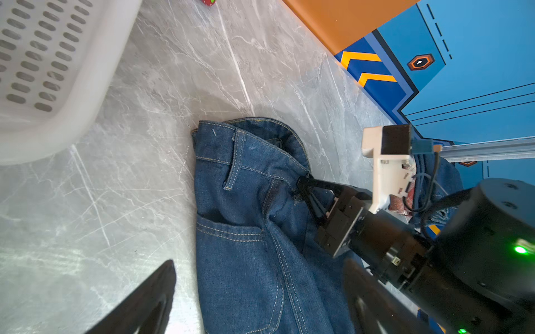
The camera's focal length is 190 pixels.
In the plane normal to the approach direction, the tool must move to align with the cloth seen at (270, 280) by 1.3 centimeters to the right and 12.3 centimeters down.
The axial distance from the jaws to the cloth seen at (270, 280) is 7.6 centimeters.
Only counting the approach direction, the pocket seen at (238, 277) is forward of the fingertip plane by 7.6 centimeters.
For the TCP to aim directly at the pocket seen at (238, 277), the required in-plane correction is 2.4 centimeters to the left and 11.8 centimeters down.
